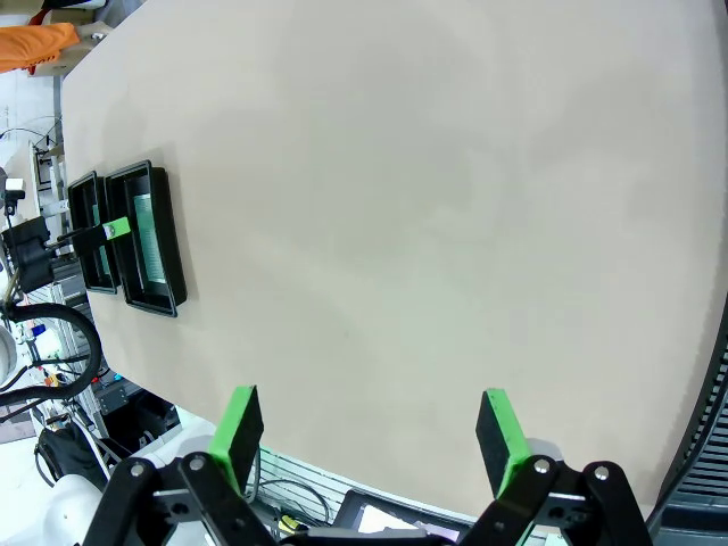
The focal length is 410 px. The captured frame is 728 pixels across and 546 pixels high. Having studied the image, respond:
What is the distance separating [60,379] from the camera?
1429 mm

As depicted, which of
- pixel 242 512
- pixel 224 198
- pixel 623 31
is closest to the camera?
pixel 242 512

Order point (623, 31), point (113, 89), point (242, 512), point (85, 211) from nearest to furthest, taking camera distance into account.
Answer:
point (242, 512), point (623, 31), point (113, 89), point (85, 211)

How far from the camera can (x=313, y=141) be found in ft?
1.066

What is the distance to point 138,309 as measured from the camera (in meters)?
0.570

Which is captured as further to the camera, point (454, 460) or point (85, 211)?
point (85, 211)

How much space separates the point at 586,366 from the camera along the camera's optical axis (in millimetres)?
261

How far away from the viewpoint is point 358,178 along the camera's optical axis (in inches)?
12.35

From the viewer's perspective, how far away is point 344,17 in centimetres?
27.7

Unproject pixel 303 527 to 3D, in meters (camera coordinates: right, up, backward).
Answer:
(-0.123, -0.495, -0.724)

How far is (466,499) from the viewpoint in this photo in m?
0.350

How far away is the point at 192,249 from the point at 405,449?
0.323 meters

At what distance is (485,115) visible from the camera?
0.823 ft

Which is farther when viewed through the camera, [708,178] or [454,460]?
[454,460]

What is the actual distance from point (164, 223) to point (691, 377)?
54.1cm

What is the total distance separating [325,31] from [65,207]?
5.017 ft

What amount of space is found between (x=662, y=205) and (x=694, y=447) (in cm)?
17.2

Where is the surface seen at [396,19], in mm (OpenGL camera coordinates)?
(24, 197, -258)

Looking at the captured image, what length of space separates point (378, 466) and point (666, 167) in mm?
372

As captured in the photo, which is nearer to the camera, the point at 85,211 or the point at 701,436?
the point at 701,436

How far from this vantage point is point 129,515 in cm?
6.9

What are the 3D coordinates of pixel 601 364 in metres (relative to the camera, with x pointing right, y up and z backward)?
(0.170, -0.057, -0.255)

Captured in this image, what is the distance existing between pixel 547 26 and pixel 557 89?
4.4 cm
